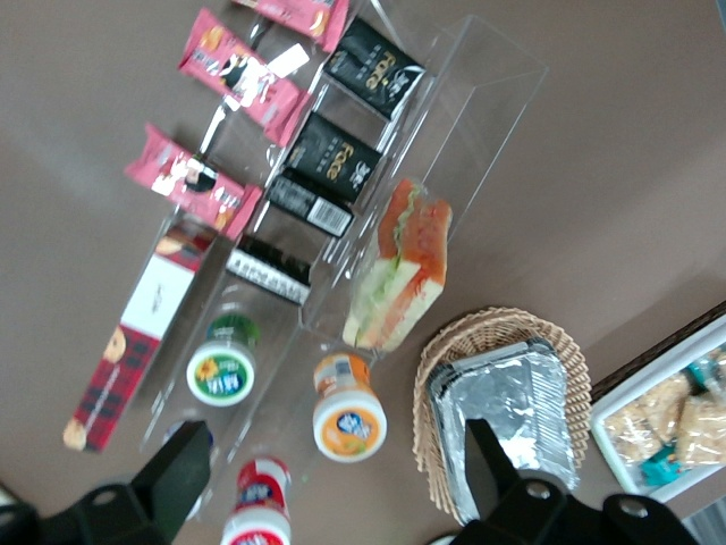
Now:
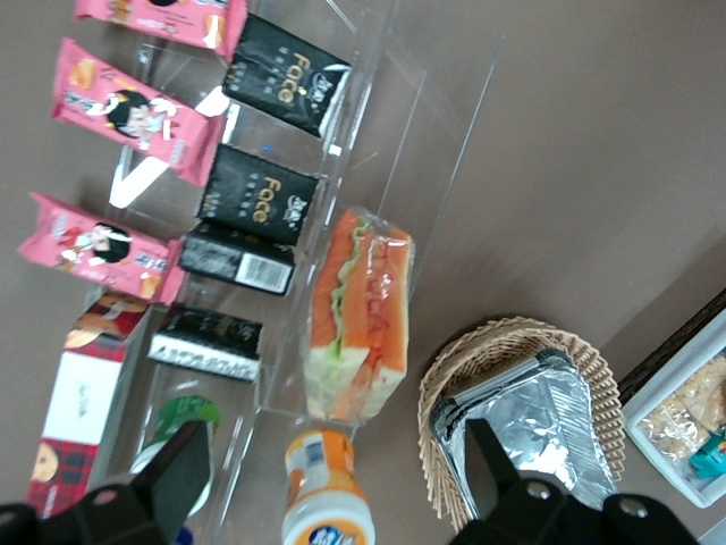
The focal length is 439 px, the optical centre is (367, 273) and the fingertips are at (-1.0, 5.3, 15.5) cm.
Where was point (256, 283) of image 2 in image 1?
[322, 224]
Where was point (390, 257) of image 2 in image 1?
[436, 215]
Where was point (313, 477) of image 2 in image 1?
[342, 381]
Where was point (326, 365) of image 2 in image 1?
[384, 275]
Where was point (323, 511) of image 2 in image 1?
[351, 401]
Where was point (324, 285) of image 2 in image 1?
[387, 223]
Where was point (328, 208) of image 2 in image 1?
[387, 177]
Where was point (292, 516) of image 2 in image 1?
[323, 403]
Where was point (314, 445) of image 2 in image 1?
[342, 363]
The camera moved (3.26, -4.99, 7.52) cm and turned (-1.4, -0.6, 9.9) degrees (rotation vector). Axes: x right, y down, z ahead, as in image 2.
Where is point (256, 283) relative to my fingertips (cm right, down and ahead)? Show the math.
In image 1: (322, 224)
Lens distortion: small
With the camera's turn undone = (322, 224) rotated by (1.4, 0.6, -9.9) degrees = (318, 221)
Disparity in x = 318 - 256 = 62 px
Pixels from centre = 318 - 367 = -49 px
Depth = (focal length * move right - pixels from centre * move ahead) / disparity = (439 * 3.26 - (-49) * 7.52) / 62 = (1431.14 - (-368.48)) / 62 = 1799.62 / 62 = 29.0 cm
Right of the camera = (x - centre x) * depth / focal length = (256 - 367) * 29.0 / 439 = -7.3 cm
Down from the camera = (y - centre y) * depth / focal length = (283 - 273) * 29.0 / 439 = 0.7 cm
Offset = (right, down, depth) - fingertips = (-7.3, 0.7, 29.0) - (-1.0, 5.3, 15.5) = (-6.3, -4.6, 13.5) cm
Between the fingers? no
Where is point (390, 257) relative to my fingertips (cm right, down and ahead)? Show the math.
In image 1: (436, 215)
Lens distortion: small
With the camera's turn undone = (436, 215) rotated by (1.4, 0.6, -9.9) degrees = (429, 193)
Disparity in y = 193 - 257 = -64 px
Pixels from centre = 193 - 273 = -80 px
Depth = (focal length * move down - pixels from centre * move ahead) / disparity = (439 * (-4.99) - (-80) * 7.52) / (-64) = (-2190.61 - (-601.6)) / (-64) = -1589.01 / (-64) = 24.8 cm
Right of the camera = (x - centre x) * depth / focal length = (390 - 367) * 24.8 / 439 = 1.3 cm
Down from the camera = (y - centre y) * depth / focal length = (257 - 273) * 24.8 / 439 = -0.9 cm
Offset = (right, down, depth) - fingertips = (1.3, -0.9, 24.8) - (-1.0, 5.3, 15.5) = (2.3, -6.2, 9.3) cm
Between the fingers? no
